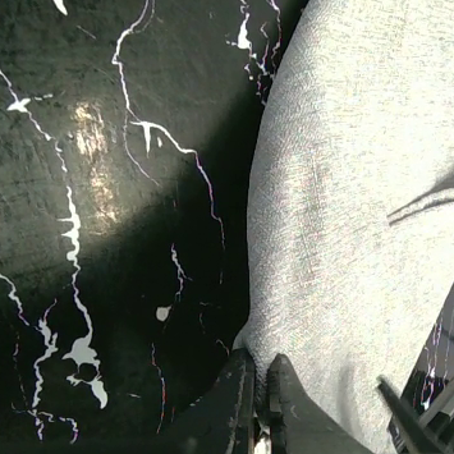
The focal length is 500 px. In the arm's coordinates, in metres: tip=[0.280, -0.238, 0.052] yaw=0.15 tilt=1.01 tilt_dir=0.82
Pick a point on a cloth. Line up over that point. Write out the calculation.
Cloth: at (376, 178)
Spot straight below the gripper: (170, 328)
Gap right in the image ≈ 0.136 m
Gap up in the image ≈ 0.045 m
Image right, in the arm's axes = (cos(yaw), sin(yaw)) = (cos(0.15), sin(0.15)) = (0.989, 0.149)
Image up, in the arm's axes = (-sin(yaw), cos(yaw)) = (-0.149, 0.989)
Move = gap right · image right + gap up · image up = 0.136 · (0.989, 0.149) + 0.045 · (-0.149, 0.989) = (0.128, 0.065) m
New position = tip + move = (0.280, -0.238) + (0.128, 0.065) = (0.408, -0.173) m
Distance to move = √(0.128² + 0.065²) = 0.144 m
Lined up to begin with (within 0.02 m)? 0.144 ≥ 0.02, so no
